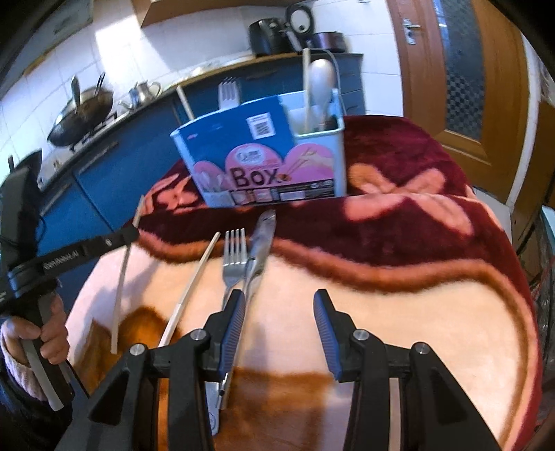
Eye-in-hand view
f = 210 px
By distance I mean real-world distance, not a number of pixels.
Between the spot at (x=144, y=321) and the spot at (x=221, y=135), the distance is twenty centimetres.
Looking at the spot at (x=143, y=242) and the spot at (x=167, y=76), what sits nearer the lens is the spot at (x=143, y=242).
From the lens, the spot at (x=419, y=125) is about ninety-nine centimetres away.
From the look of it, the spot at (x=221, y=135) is nineteen centimetres from the camera.
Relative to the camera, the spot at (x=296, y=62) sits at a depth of seventy-one centimetres.
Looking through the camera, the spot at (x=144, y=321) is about seventeen centimetres away.
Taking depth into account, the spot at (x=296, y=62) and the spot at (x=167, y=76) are sixty-eight centimetres apart.
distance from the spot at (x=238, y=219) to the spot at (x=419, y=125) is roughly one hundred forty centimetres
